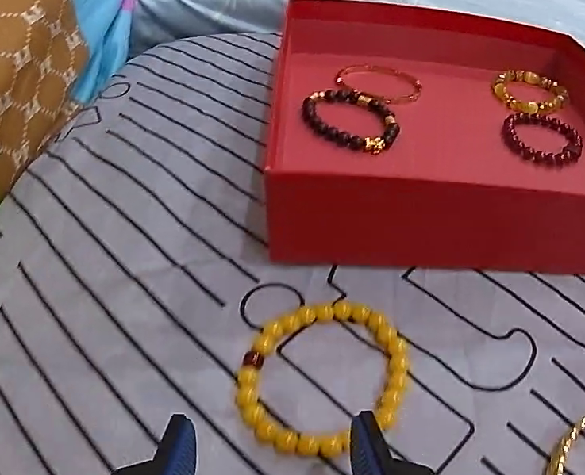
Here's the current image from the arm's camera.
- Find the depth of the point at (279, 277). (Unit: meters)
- ~0.207 m.
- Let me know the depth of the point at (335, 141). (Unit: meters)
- ~0.279 m.
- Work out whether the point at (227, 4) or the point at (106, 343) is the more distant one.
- The point at (227, 4).
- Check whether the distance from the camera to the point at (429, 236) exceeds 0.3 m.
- No.
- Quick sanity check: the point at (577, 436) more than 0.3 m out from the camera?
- No.
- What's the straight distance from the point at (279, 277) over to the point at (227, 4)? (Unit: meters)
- ~0.312 m.
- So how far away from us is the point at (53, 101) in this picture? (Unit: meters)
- ~0.300 m.
